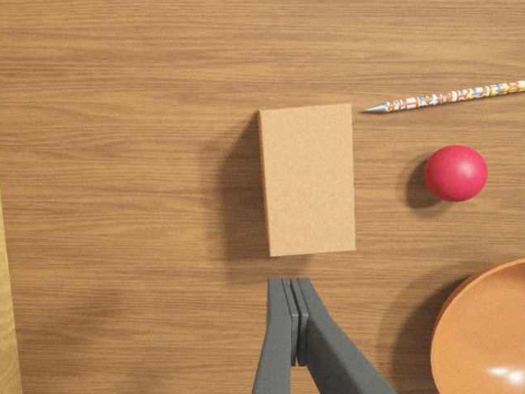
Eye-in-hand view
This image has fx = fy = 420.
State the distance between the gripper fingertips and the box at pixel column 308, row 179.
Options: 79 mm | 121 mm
121 mm
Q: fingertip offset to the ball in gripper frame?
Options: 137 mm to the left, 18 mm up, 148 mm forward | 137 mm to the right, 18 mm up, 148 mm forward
137 mm to the right, 18 mm up, 148 mm forward
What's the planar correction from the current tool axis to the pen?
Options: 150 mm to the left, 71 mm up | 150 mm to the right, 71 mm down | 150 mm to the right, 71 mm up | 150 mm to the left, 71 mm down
150 mm to the right, 71 mm up
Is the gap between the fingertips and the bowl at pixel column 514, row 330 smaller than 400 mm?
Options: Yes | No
Yes
